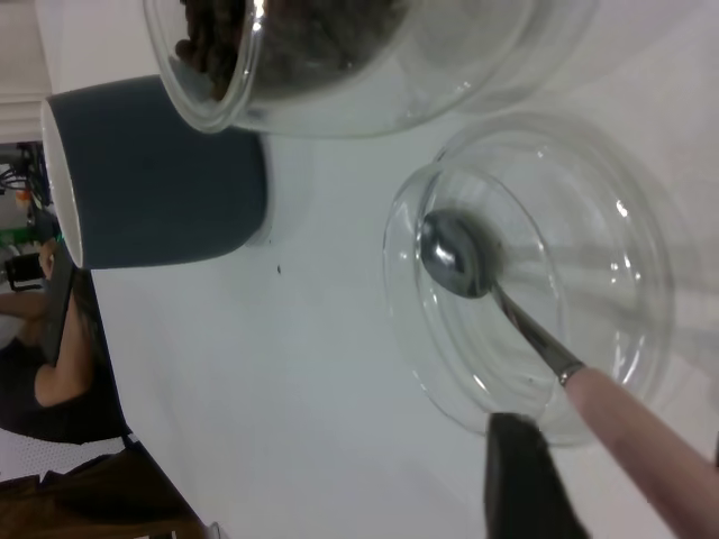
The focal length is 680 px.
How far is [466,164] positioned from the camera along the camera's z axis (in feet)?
0.674

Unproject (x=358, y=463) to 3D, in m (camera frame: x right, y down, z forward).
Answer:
(0.002, 0.087, 0.318)

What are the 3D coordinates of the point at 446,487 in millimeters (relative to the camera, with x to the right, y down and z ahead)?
(35, 80, 259)

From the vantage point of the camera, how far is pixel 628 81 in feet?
0.506

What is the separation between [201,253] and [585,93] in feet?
0.710

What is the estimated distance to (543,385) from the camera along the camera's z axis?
0.653ft

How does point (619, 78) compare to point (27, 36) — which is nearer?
point (619, 78)

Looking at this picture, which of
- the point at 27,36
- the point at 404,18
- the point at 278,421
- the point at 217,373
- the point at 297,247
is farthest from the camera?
the point at 27,36

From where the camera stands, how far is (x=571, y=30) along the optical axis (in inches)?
6.46

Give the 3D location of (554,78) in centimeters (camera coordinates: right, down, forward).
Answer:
(5.0, -4.9, 17.1)

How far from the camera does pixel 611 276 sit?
16.9 cm

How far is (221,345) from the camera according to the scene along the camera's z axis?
0.466 metres

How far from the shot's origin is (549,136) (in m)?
0.176

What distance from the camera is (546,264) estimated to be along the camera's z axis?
187 millimetres

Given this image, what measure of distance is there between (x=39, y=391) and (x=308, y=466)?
162.6cm

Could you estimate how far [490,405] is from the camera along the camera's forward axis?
22.4 centimetres

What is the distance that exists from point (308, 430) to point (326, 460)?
0.77 inches

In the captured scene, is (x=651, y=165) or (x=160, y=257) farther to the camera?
(x=160, y=257)

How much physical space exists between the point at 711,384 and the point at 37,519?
6.221 ft

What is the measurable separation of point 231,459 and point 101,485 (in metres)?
1.514

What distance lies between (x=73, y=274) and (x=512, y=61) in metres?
1.260

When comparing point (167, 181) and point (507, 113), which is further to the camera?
point (167, 181)

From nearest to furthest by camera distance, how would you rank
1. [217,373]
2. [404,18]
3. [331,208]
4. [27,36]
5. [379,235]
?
[404,18], [379,235], [331,208], [217,373], [27,36]
